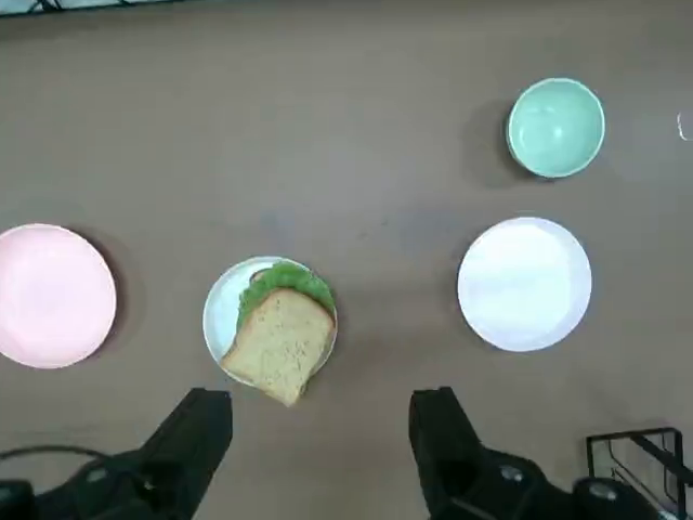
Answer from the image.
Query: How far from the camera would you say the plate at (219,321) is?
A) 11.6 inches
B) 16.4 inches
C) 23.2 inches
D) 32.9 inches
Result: C
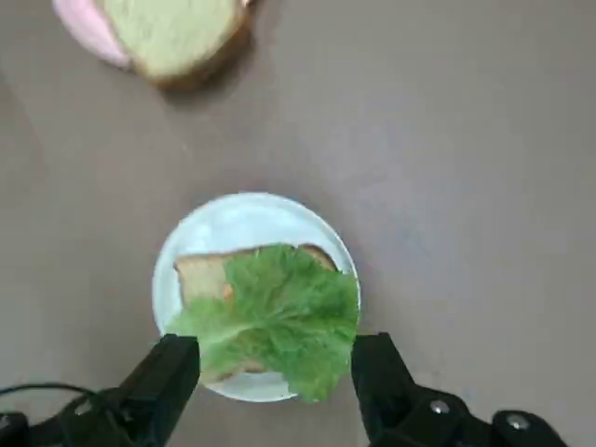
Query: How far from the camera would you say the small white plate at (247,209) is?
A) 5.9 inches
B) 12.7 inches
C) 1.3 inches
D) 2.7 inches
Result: B
